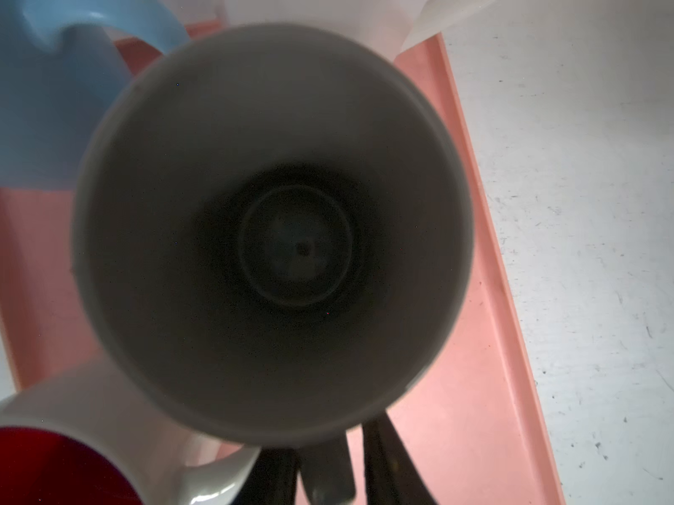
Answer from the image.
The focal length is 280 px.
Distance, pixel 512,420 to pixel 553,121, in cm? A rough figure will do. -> Straight line: 19 centimetres.
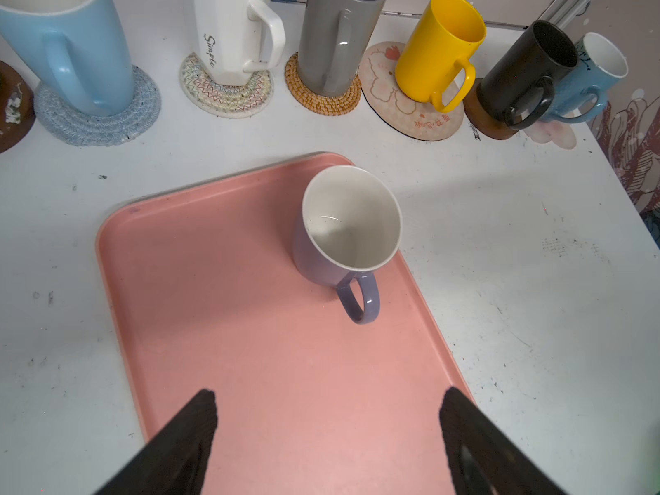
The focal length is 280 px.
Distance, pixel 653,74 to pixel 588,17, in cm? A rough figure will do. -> Straight line: 17 centimetres.
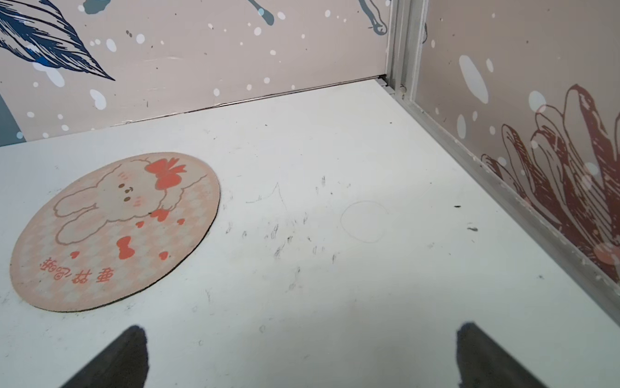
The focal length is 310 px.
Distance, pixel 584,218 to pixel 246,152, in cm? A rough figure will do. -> Straight line: 33 centimetres.
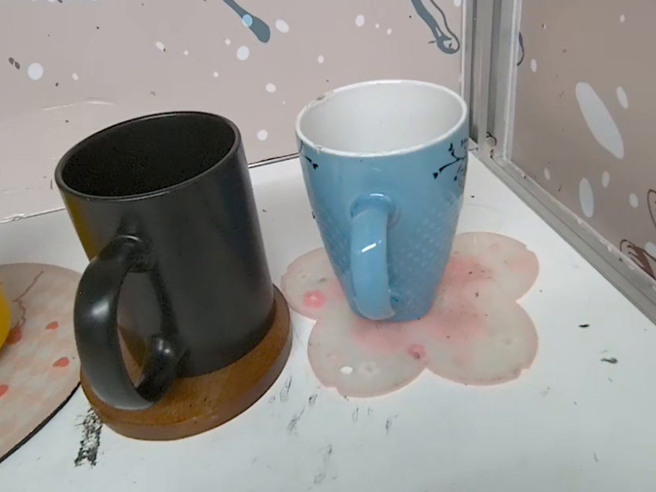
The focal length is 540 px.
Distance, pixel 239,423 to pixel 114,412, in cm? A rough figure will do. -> Straight line: 6 centimetres.
